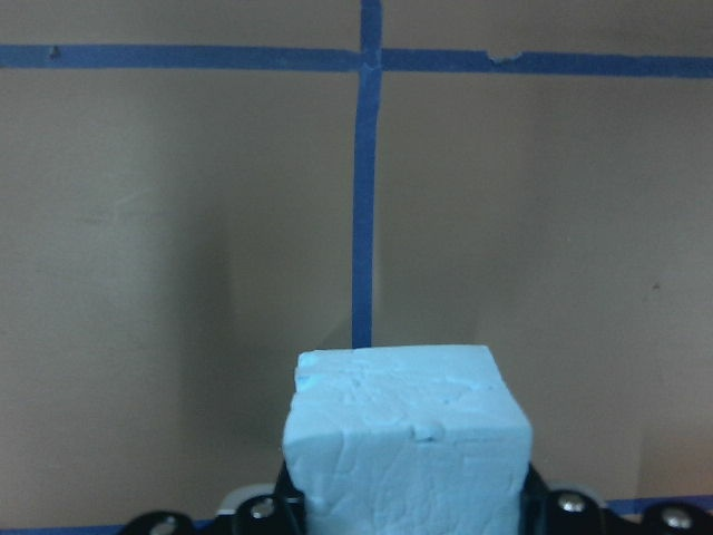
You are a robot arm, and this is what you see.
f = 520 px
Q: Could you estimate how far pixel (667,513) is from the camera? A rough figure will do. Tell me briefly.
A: About 10 cm.
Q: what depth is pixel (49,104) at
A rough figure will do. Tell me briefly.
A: Around 22 cm.
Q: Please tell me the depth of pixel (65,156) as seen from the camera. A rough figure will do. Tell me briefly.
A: Approximately 23 cm.
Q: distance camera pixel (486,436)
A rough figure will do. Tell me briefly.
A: Around 12 cm.
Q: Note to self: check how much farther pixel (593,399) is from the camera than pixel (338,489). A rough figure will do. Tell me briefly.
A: Approximately 14 cm.
